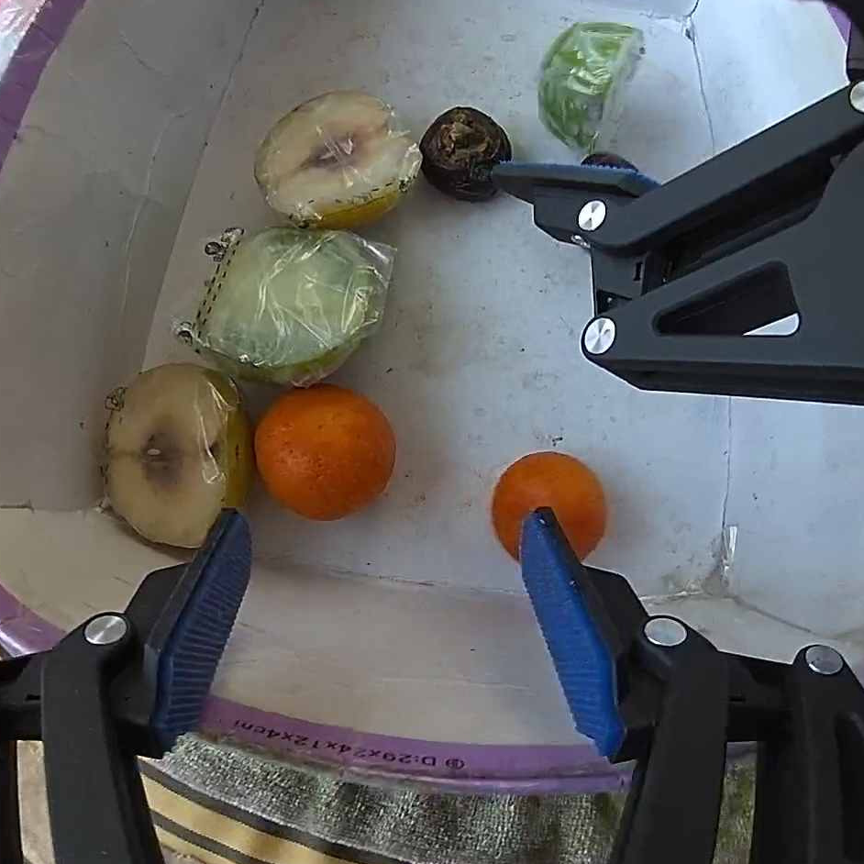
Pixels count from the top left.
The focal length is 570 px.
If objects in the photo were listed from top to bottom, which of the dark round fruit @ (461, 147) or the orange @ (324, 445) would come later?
The orange.

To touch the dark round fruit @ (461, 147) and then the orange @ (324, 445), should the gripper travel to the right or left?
Left.

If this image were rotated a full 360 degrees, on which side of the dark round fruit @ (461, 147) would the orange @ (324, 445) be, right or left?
Left.

